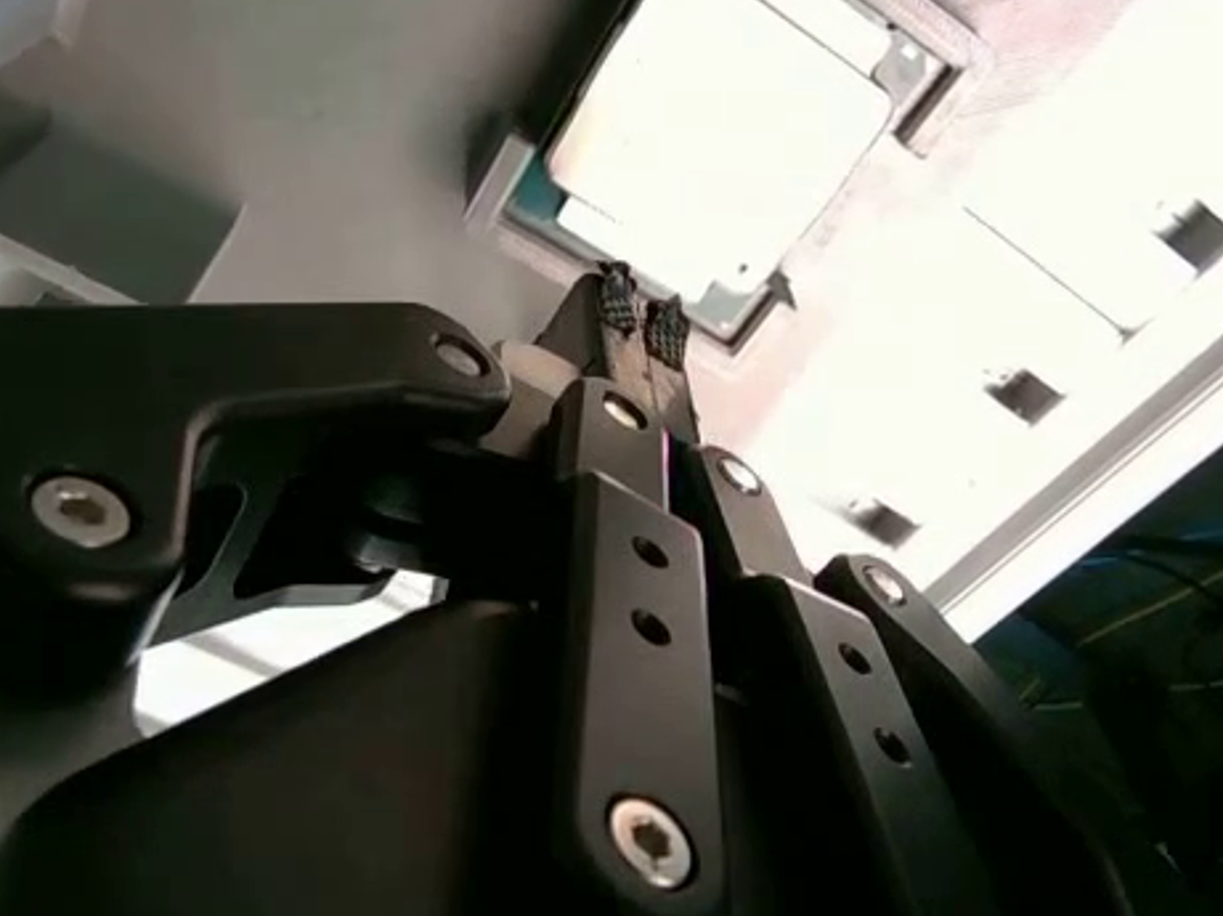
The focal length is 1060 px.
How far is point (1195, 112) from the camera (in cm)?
17.8
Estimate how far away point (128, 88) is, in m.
0.175
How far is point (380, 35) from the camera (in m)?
0.169
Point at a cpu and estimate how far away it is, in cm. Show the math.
Pixel: (733, 131)
Edge pixels: (598, 69), (812, 221)
Size in pixels = √((812 - 598)² + (221 - 69)²) = 262 px
Physical size ≈ 4.3 cm
Distance = focal length × physical size / size in pixels = 1060 × 4.3 / 262 = 17.4 cm
